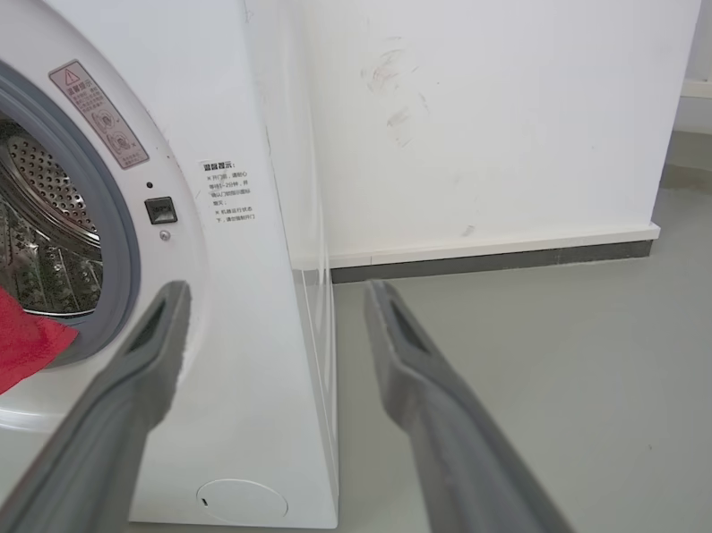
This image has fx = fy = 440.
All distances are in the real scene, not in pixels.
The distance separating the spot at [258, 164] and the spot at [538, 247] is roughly 857 millimeters.
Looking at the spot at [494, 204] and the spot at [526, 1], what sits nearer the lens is the spot at [526, 1].
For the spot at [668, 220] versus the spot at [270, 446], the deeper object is the spot at [668, 220].
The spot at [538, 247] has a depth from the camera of 1029 millimeters.
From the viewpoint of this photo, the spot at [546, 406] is 751 millimeters away.
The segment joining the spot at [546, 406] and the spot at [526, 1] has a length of 662 millimeters.
